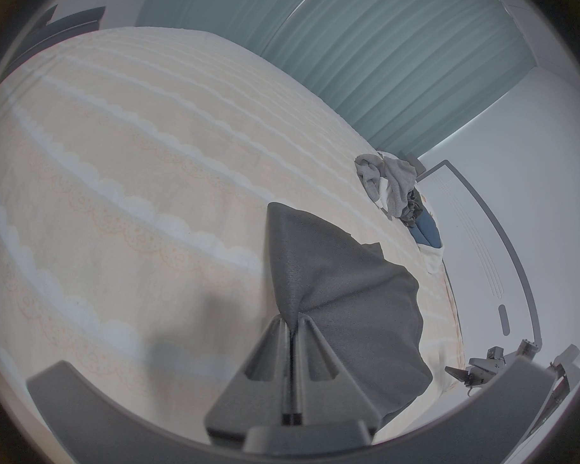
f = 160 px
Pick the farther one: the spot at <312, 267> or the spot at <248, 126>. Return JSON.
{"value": "spot at <248, 126>"}
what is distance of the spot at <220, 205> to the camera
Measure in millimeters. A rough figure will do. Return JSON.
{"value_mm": 131}
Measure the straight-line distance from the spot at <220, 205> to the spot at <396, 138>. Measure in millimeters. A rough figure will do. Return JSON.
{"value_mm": 1795}
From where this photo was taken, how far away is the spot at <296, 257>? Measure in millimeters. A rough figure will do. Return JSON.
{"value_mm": 131}
